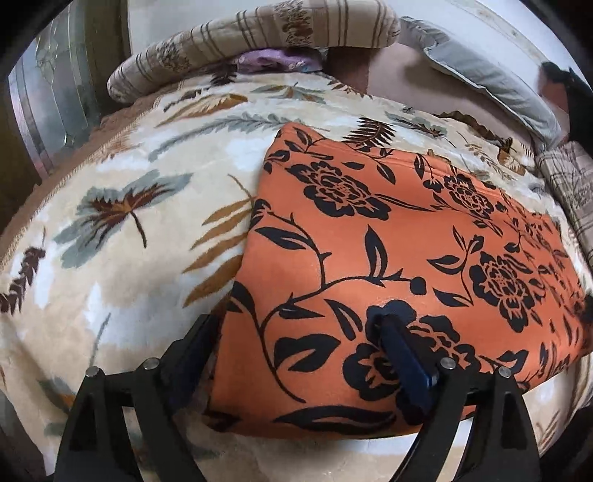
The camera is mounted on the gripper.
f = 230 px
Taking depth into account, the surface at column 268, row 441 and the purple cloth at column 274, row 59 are 581 mm apart.
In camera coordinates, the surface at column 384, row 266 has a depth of 128 mm.
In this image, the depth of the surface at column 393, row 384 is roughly 90 mm.
